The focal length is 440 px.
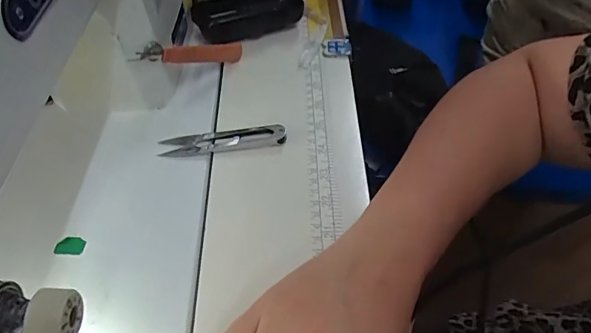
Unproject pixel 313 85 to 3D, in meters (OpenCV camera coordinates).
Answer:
(0.017, -0.075, 0.412)

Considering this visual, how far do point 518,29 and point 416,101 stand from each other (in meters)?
0.152

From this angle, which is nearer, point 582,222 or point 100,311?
point 100,311

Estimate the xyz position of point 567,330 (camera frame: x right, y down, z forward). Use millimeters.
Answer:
(256, 154, 418)

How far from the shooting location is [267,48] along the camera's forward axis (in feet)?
1.442

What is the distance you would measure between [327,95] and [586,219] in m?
0.435

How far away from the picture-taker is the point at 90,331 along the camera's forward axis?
0.893ft

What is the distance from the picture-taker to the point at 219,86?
16.38 inches

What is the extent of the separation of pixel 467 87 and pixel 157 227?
0.853ft

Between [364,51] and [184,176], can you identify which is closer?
[184,176]

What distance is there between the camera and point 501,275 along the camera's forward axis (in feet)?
2.301

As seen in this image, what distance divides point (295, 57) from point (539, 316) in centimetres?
34.9

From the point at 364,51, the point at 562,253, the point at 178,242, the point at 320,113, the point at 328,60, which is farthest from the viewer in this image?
the point at 562,253

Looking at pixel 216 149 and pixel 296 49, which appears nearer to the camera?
pixel 216 149

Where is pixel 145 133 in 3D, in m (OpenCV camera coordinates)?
(-0.126, -0.028, 0.372)

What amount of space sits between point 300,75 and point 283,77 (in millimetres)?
16

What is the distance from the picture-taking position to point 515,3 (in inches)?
21.27

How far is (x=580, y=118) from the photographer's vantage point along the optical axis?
29.1 centimetres

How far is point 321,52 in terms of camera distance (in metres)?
0.442

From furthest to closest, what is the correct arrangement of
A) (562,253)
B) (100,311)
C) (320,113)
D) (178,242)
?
(562,253) → (320,113) → (178,242) → (100,311)

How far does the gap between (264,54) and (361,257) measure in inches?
10.09

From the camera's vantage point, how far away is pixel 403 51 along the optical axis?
581 mm

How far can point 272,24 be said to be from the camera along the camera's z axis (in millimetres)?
457
